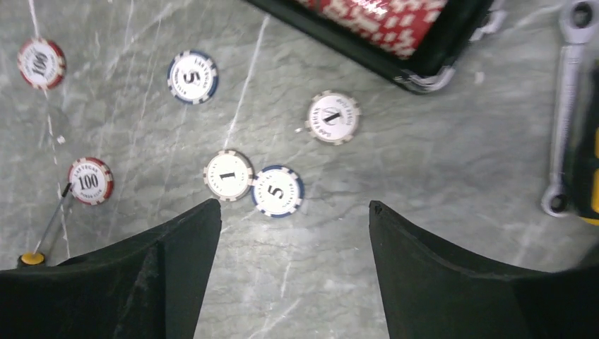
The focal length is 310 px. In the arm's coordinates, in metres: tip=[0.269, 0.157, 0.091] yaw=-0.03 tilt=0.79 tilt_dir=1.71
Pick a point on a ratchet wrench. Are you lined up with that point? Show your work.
Ratchet wrench: at (579, 15)
Spot straight below the gripper: (316, 183)
Gap right in the picture ≈ 0.168 m
Gap up in the picture ≈ 0.111 m
Picture right, in the arm's axes = (cos(yaw), sin(yaw)) = (cos(-0.03), sin(-0.03)) = (1.000, -0.030)
Picture up, in the arm's axes = (-sin(yaw), cos(yaw)) = (0.030, 1.000)
Move = gap right * picture right + gap up * picture up = 0.168 * (1.000, -0.030) + 0.111 * (0.030, 1.000) = (0.171, 0.106) m
Goal = tip + move = (0.269, 0.157) + (0.171, 0.106) = (0.440, 0.263) m
Distance to move = sqrt(0.171^2 + 0.106^2) = 0.201 m
Lined up (within 0.02 m)? 0.201 >= 0.02, so no
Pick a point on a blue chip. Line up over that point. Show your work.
Blue chip: at (192, 74)
Spot straight below the gripper: (316, 183)
Gap right in the picture ≈ -0.093 m
Gap up in the picture ≈ 0.081 m
Picture right, in the arm's axes = (cos(yaw), sin(yaw)) = (cos(-0.03), sin(-0.03)) = (1.000, -0.030)
Picture up, in the arm's axes = (-sin(yaw), cos(yaw)) = (0.030, 1.000)
Move = gap right * picture right + gap up * picture up = -0.093 * (1.000, -0.030) + 0.081 * (0.030, 1.000) = (-0.091, 0.084) m
Goal = tip + move = (0.269, 0.157) + (-0.091, 0.084) = (0.178, 0.241) m
Distance to move = sqrt((-0.091)^2 + 0.084^2) = 0.124 m
Lined up to begin with (within 0.02 m)? 0.124 >= 0.02, so no
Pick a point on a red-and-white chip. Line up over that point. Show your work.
Red-and-white chip: at (90, 174)
Spot straight below the gripper: (316, 183)
Gap right in the picture ≈ -0.187 m
Gap up in the picture ≈ 0.003 m
Picture right, in the arm's axes = (cos(yaw), sin(yaw)) = (cos(-0.03), sin(-0.03)) = (1.000, -0.030)
Picture up, in the arm's axes = (-sin(yaw), cos(yaw)) = (0.030, 1.000)
Move = gap right * picture right + gap up * picture up = -0.187 * (1.000, -0.030) + 0.003 * (0.030, 1.000) = (-0.187, 0.009) m
Goal = tip + move = (0.269, 0.157) + (-0.187, 0.009) = (0.082, 0.166) m
Distance to move = sqrt((-0.187)^2 + 0.009^2) = 0.187 m
Lined up to begin with (within 0.02 m)? 0.187 >= 0.02, so no
